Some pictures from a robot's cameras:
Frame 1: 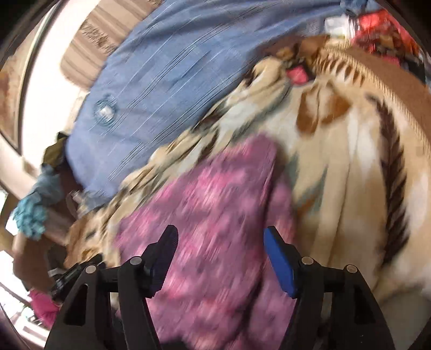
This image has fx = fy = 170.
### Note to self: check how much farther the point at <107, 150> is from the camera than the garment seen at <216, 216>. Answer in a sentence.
The point at <107, 150> is 36.7 cm farther back.

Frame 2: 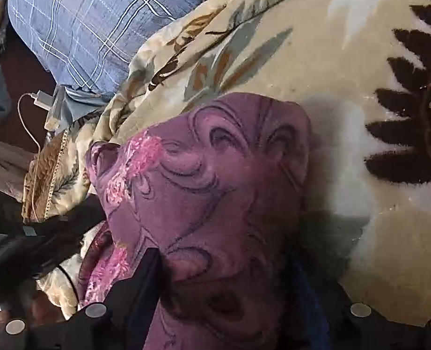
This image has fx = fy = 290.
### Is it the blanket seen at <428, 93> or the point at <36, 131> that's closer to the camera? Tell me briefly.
the blanket seen at <428, 93>

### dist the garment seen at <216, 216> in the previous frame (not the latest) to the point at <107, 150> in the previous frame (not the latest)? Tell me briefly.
Roughly 60.7 cm.

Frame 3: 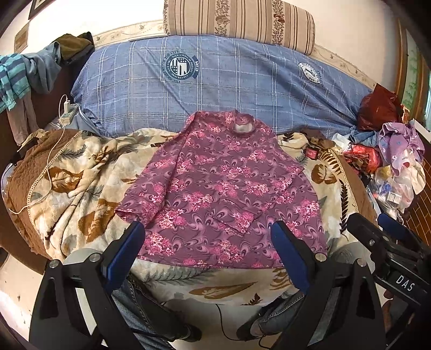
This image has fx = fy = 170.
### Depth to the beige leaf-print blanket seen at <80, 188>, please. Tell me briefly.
38.1 cm, roughly.

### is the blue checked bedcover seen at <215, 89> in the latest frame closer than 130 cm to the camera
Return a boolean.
True

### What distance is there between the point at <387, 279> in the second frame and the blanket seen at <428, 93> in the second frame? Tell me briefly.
Looks like 7.4 cm.

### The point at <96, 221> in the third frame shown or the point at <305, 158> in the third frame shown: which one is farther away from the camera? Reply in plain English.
The point at <305, 158> in the third frame shown, I'd say.

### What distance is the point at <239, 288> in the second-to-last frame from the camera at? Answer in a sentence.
I'd estimate 10.1 cm.

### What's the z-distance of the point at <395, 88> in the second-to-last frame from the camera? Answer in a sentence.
It's about 10.2 cm away.

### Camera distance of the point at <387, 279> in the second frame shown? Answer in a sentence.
It's roughly 8.4 cm from the lens.

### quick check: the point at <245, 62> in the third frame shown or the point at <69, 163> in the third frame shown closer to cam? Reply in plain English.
The point at <69, 163> in the third frame shown, by the look of it.

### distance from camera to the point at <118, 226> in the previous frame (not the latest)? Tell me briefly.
Looks like 14.4 cm.

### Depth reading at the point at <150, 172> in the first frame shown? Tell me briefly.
Approximately 50.7 cm.

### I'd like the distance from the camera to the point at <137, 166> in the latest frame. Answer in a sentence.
That's 46.7 cm.

